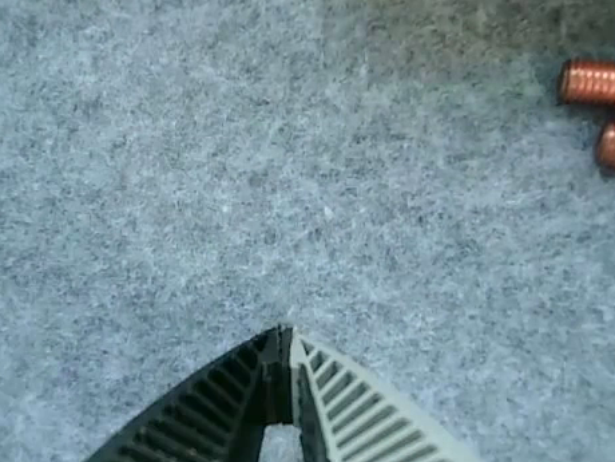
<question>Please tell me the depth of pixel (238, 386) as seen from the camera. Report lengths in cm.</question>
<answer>approximately 10.5 centimeters</answer>
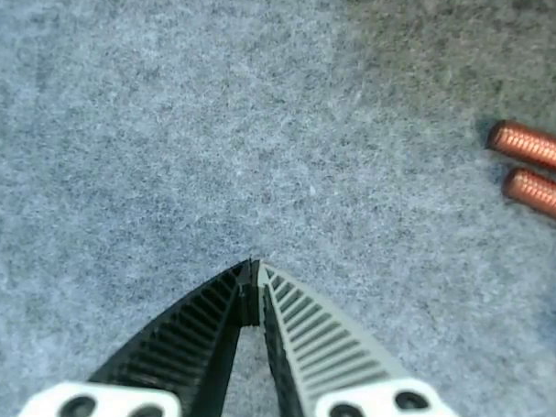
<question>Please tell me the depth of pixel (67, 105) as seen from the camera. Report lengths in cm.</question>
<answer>approximately 13.0 centimeters</answer>
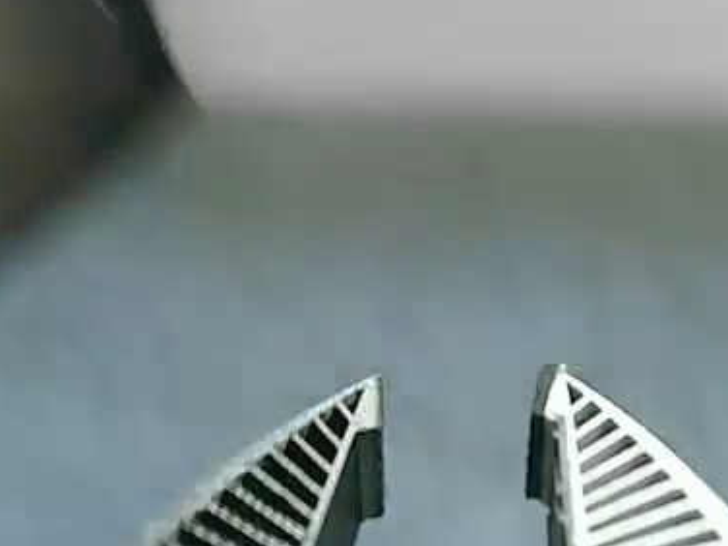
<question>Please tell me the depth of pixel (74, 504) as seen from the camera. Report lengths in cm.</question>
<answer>approximately 39.0 centimeters</answer>
